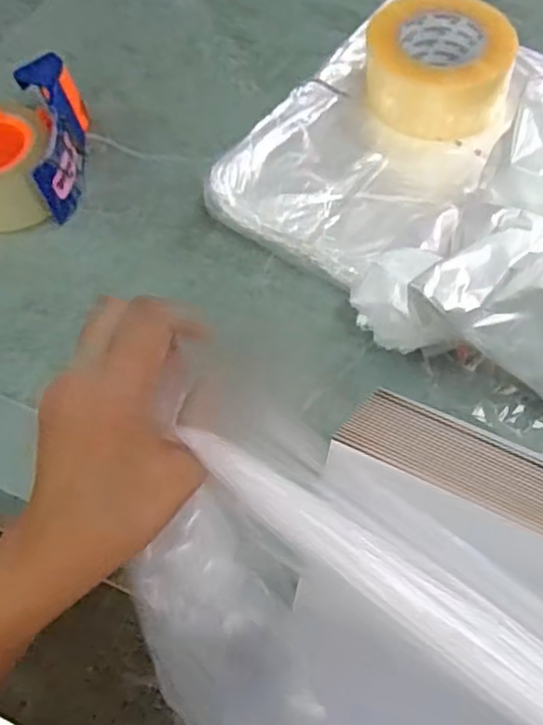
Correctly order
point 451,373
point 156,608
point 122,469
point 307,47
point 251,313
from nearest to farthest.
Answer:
point 122,469, point 156,608, point 451,373, point 251,313, point 307,47

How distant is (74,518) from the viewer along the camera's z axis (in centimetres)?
26.5

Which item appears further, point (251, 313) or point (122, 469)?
point (251, 313)

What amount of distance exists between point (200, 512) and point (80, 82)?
1.933ft

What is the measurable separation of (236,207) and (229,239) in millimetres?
35

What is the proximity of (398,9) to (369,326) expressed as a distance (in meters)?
0.314

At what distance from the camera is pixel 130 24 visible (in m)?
0.817

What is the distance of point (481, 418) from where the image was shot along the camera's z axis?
482 millimetres

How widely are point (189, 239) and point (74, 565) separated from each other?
40.7 cm

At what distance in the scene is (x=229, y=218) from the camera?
602 millimetres

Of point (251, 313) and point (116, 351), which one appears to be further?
point (251, 313)

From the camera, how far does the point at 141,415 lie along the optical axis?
26.4 centimetres

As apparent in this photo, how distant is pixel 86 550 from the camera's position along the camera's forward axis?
264 mm

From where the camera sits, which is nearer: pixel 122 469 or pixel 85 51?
pixel 122 469

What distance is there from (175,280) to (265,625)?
34.9 cm

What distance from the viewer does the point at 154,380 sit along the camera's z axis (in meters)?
0.267

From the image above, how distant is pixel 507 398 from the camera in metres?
0.488

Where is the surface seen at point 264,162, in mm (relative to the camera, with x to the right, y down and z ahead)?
(-2, -168, 613)

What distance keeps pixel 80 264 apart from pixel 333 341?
9.34 inches

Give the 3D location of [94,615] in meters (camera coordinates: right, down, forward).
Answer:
(-0.113, 0.164, 0.411)

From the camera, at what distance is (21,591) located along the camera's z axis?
271mm

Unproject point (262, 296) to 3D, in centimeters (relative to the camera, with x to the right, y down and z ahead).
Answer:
(-0.5, -5.2, 58.2)

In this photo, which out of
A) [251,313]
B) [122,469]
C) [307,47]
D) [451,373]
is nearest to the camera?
[122,469]
